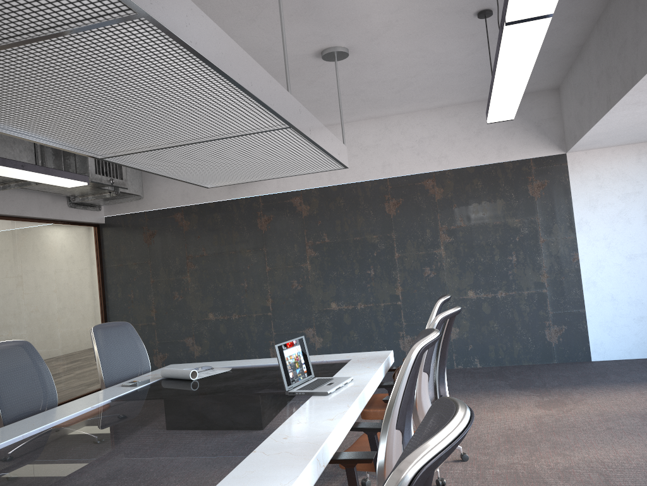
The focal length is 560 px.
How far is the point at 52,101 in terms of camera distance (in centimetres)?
258

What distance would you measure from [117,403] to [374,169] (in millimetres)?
4912

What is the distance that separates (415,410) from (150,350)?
629cm

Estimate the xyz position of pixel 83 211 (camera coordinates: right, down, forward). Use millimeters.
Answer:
(-3410, -454, 7969)

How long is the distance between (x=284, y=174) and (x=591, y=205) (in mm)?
4004

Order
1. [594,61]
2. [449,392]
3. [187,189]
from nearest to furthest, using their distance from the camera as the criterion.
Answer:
[594,61], [449,392], [187,189]

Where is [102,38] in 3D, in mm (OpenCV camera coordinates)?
(-787, -726, 1997)

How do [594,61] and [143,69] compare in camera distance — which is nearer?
[143,69]

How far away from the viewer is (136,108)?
2.81 meters

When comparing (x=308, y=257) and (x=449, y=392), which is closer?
(x=449, y=392)

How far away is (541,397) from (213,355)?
447 centimetres

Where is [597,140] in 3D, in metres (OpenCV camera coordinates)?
(3.05, -1.14, 6.24)

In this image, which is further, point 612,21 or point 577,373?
point 577,373

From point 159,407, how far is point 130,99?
1672 mm

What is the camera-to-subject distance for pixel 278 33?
14.9ft

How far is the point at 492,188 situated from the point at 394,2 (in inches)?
137

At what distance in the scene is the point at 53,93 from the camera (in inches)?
97.7

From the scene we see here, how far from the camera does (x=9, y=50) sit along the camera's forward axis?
2.01m

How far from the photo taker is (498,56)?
10.0ft

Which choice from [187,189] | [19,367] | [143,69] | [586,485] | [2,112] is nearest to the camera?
[143,69]

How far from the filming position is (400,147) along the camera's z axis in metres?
7.37

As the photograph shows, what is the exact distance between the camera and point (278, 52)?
16.1 ft

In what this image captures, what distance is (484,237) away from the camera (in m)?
7.09
